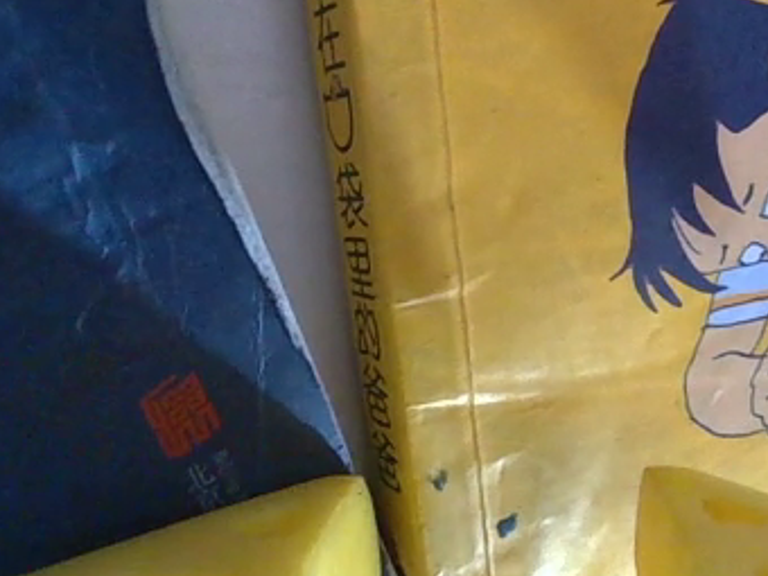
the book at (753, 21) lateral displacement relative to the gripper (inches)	right by 1
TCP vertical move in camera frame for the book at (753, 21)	up
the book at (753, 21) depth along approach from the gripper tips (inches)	1
